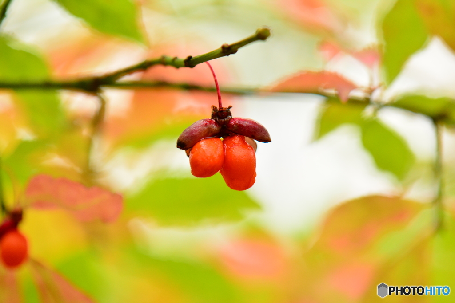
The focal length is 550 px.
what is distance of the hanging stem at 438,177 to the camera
Around 132mm.
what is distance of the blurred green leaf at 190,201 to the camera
Around 146mm.
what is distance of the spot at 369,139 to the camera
Around 148mm.
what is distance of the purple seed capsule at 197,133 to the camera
Around 97mm.
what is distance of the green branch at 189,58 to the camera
Around 89mm.
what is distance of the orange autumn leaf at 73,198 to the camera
Around 109mm.
